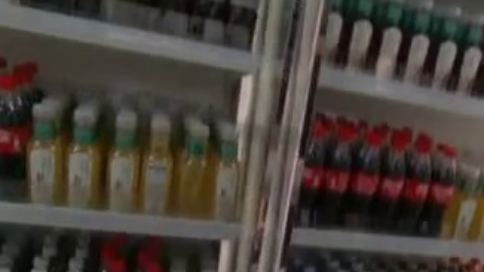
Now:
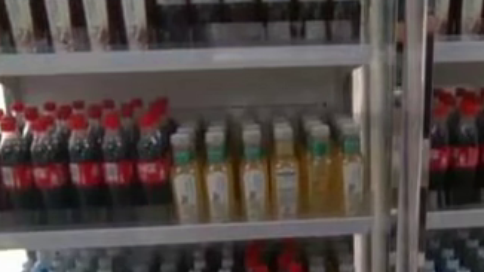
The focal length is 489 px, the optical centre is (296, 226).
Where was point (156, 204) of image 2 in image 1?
[5, 177]
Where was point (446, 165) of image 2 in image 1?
[317, 186]
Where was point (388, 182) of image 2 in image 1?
[260, 193]
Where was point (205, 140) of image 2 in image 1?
[73, 117]
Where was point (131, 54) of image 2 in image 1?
[0, 6]
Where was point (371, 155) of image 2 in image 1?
[249, 164]
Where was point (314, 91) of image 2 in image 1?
[199, 90]
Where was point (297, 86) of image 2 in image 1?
[184, 82]
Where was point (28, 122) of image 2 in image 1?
out of view
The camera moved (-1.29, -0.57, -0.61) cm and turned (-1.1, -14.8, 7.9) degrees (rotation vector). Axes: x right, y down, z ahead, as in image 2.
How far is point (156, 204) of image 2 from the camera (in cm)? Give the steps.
In image 1: (5, 177)
Lens distortion: small
With the camera's turn undone = (5, 177) rotated by (1.1, 14.8, -7.9) degrees = (152, 201)
Parallax in x = 152 − 156 = -4 px, too small to triangulate
Depth by eye ≈ 106.2 cm
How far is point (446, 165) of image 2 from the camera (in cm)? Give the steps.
In image 1: (317, 186)
Lens distortion: small
With the camera's turn undone = (317, 186) rotated by (1.1, 14.8, -7.9) degrees = (441, 163)
Parallax in x = 441 − 446 = -5 px, too small to triangulate
Depth by eye ≈ 108.3 cm
